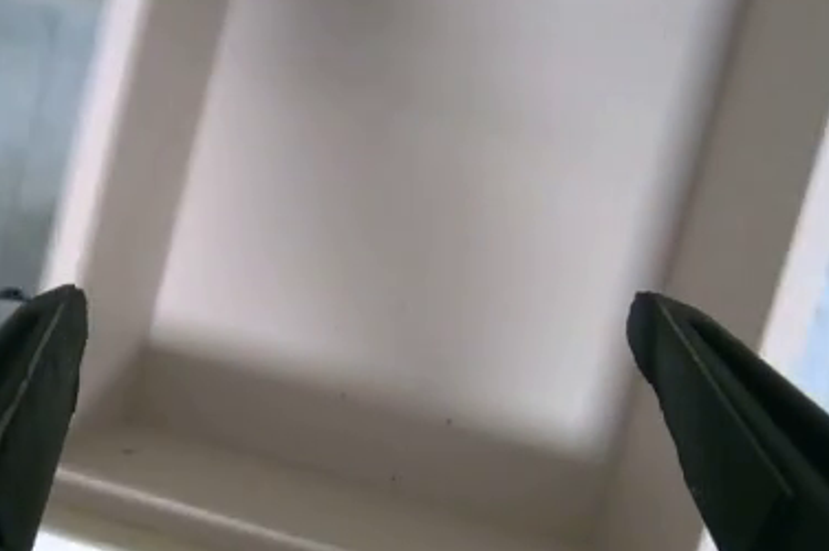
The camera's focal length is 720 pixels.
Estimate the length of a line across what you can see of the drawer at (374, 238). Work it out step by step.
Physical size ≈ 35.8 cm
Edge pixels: (72, 165), (796, 342)
Apparent size = √((796 - 72)² + (342 - 165)²) = 745 px
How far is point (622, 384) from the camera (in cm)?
46.0
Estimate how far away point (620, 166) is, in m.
0.463
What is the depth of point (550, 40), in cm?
46.2
